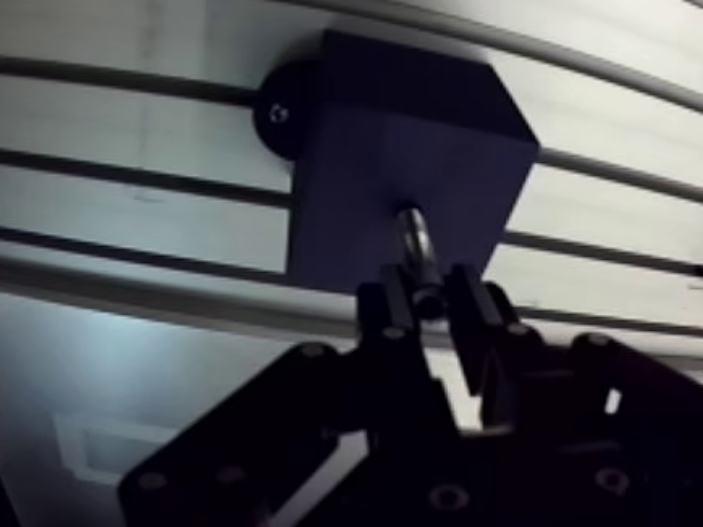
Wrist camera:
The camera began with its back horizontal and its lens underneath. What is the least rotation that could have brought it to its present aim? 41 degrees.
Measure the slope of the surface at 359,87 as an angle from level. 89 degrees.
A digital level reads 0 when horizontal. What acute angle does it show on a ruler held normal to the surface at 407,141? 87 degrees.
